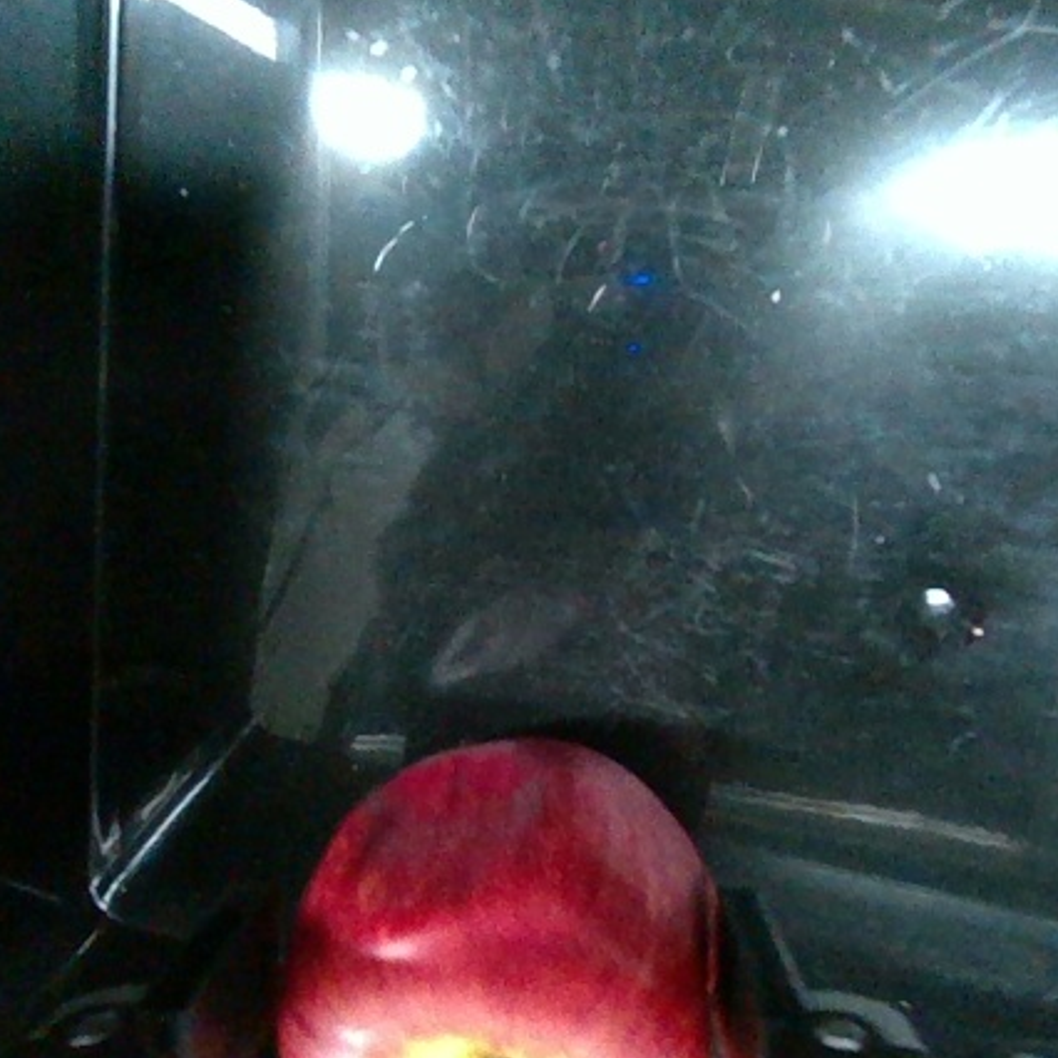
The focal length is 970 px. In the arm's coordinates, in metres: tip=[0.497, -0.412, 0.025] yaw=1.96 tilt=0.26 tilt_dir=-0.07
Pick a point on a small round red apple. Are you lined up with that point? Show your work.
Small round red apple: pixel (495, 969)
Spot straight below the gripper: (493, 958)
Gap right in the picture ≈ 0.007 m
Gap up in the picture ≈ 0.028 m
Picture right, in the arm's axes = (cos(yaw), sin(yaw)) = (cos(1.96), sin(1.96)) = (-0.379, 0.925)
Picture up, in the arm's axes = (-sin(yaw), cos(yaw)) = (-0.925, -0.379)
Move = gap right × picture right + gap up × picture up = 0.007 × (-0.379, 0.925) + 0.028 × (-0.925, -0.379) = (-0.029, -0.004) m
Target = tip + move = (0.497, -0.412) + (-0.029, -0.004) = (0.468, -0.416) m
Distance to move = √((-0.029)² + (-0.004)²) = 0.029 m
Lined up (within 0.02 m)? 0.029 ≥ 0.02, so no
